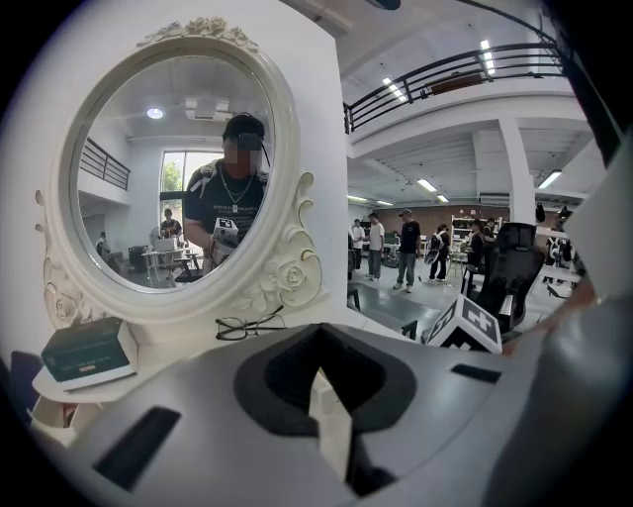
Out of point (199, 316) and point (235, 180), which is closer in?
Point (199, 316).
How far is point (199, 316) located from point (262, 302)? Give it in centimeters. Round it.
13cm.
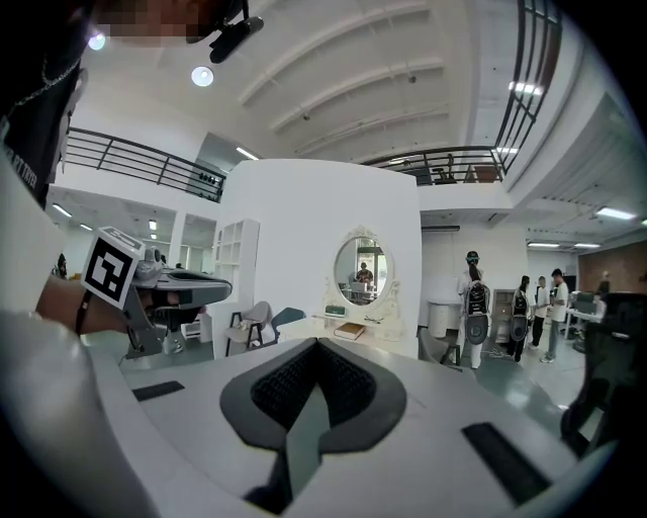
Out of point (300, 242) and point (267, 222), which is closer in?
Point (300, 242).
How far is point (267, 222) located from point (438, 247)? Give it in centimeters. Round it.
349cm.
